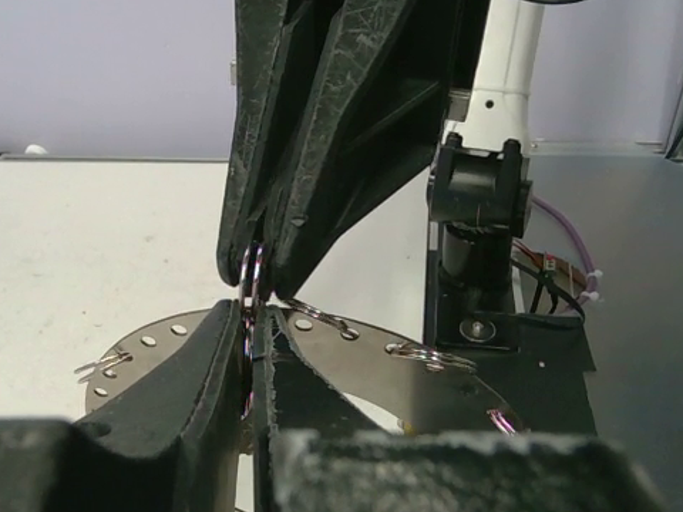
From where the picture was taken, pixel (545, 312) is about 23 inches away.
Of pixel (293, 98) and pixel (208, 147), the camera is farther from pixel (208, 147).
Measured from the camera, pixel (157, 158) is 36 inches away.
The estimated distance from pixel (293, 98) to pixel (208, 147) is 32 inches.
